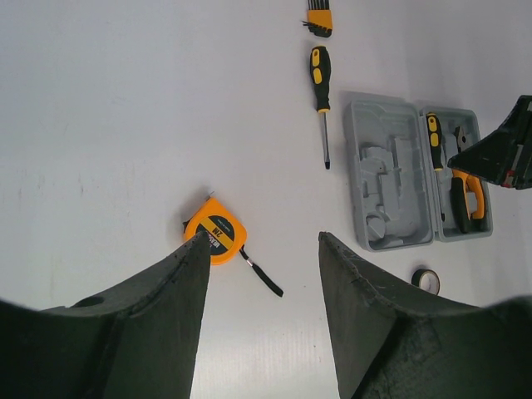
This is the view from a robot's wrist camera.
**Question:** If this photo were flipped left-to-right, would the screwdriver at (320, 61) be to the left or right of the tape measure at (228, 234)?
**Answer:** left

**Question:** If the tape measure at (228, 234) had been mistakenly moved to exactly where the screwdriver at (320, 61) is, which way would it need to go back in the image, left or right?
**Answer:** left

